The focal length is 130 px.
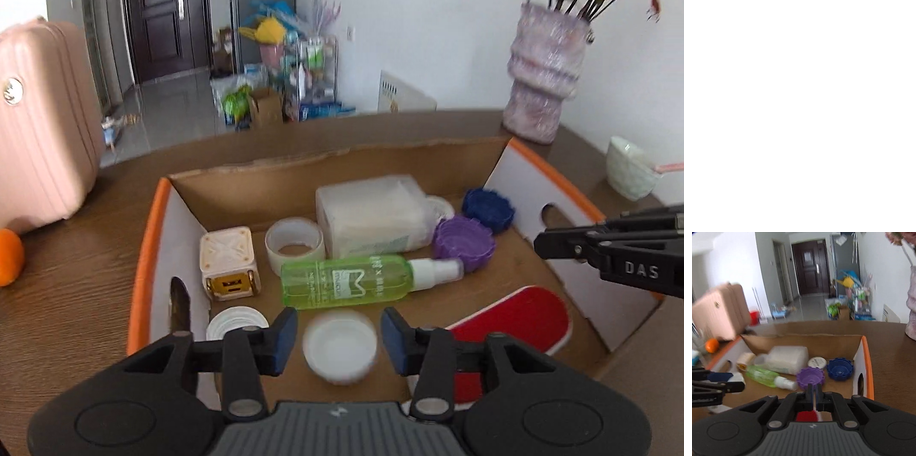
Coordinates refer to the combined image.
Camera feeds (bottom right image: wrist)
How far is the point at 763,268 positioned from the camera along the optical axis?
7.512 ft

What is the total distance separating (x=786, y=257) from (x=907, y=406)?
4.33m

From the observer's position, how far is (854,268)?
7.210 feet

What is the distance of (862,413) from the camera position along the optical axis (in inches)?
2.37

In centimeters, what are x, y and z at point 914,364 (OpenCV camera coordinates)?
(26.5, 4.3, 22.0)

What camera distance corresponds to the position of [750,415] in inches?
2.27

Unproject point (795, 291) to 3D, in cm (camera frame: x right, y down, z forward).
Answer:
(-30.3, -185.4, 425.7)

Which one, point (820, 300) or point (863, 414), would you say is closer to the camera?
point (863, 414)

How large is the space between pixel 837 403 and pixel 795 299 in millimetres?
4409

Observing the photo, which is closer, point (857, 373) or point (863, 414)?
point (863, 414)

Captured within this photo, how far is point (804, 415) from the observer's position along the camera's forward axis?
0.16 m

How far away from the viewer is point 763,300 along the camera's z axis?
8.446ft

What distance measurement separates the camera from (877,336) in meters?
0.34

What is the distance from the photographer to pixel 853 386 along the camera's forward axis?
0.21m

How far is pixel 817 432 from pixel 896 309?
114.0 centimetres

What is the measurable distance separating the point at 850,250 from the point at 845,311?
1.44 metres

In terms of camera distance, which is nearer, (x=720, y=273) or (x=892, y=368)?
(x=892, y=368)
